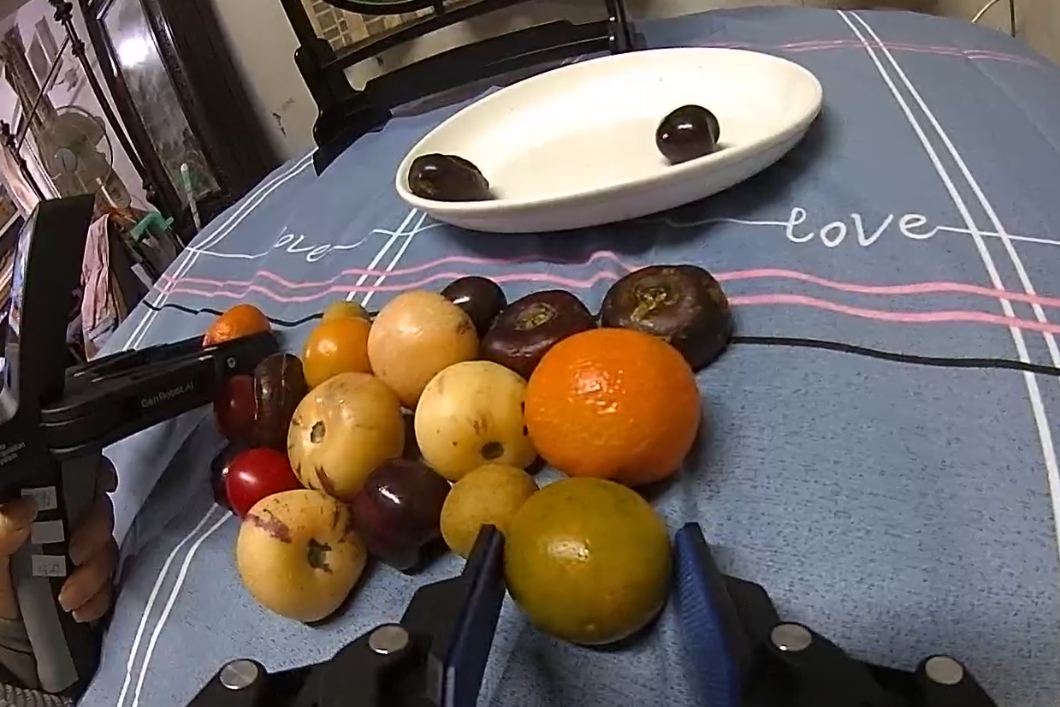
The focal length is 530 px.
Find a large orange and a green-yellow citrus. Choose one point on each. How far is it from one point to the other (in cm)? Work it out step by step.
Large orange: pixel (612, 408), depth ≈ 12.1 cm
Green-yellow citrus: pixel (587, 557), depth ≈ 10.1 cm
Offset across the image ≈ 3.0 cm
Depth offset = 12.1 - 10.1 = 2.0 cm
Distance = √(offset across the image² + depth offset²) = √(3.0² + 2.0²) = 3.6 cm
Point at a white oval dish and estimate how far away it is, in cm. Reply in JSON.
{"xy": [564, 103], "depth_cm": 35.2}
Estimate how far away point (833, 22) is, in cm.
37.0
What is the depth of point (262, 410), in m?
0.173
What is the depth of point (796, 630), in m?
0.077
